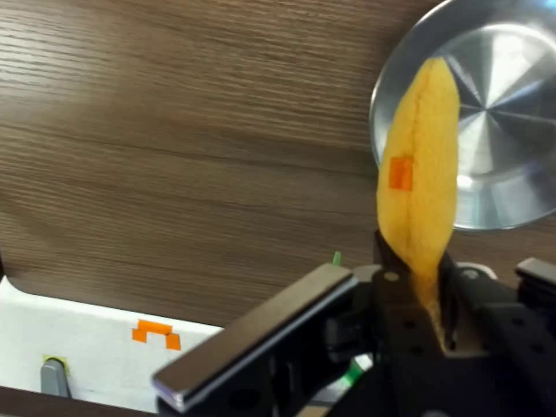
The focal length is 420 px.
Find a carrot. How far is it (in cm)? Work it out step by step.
Location: (420, 167)
Edges: (378, 187), (456, 190)
Apparent size = √((456 - 378)² + (190 - 187)²) = 78 px
True size ≈ 2.7 cm
Depth = focal length × true size / apparent size = 420 × 2.7 / 78 = 14.5 cm
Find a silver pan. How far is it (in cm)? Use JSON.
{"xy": [529, 185], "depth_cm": 26.8}
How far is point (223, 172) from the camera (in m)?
0.291
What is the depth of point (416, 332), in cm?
9.4
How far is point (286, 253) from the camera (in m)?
0.318
